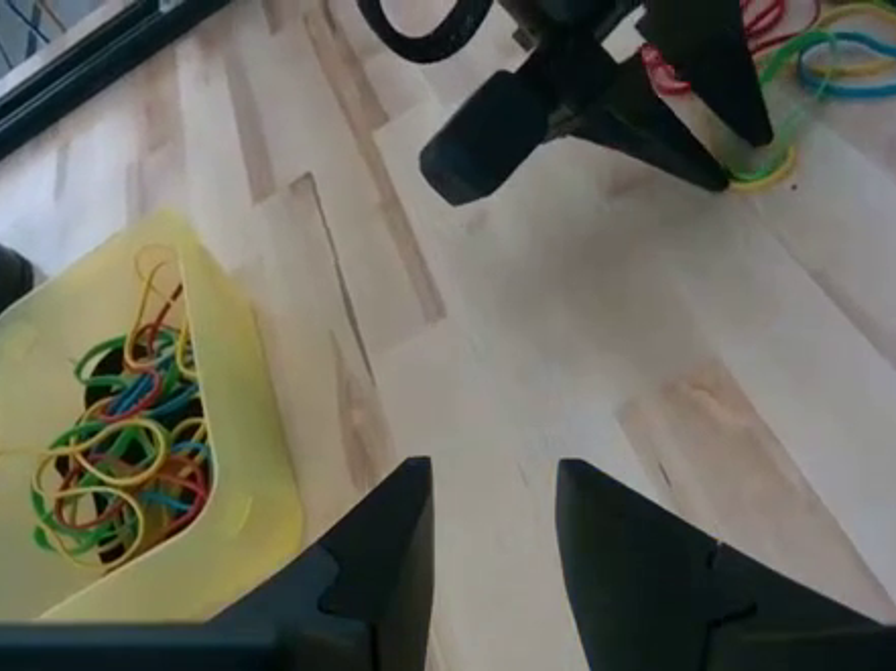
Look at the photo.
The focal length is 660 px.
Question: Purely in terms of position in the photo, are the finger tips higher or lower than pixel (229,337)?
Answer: lower

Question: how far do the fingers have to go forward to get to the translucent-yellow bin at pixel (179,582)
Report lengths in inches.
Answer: roughly 3.9 in

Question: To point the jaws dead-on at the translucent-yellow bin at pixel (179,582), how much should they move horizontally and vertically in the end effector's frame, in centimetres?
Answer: left by 10.3 cm and down by 9.7 cm

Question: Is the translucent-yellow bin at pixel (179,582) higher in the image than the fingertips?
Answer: no

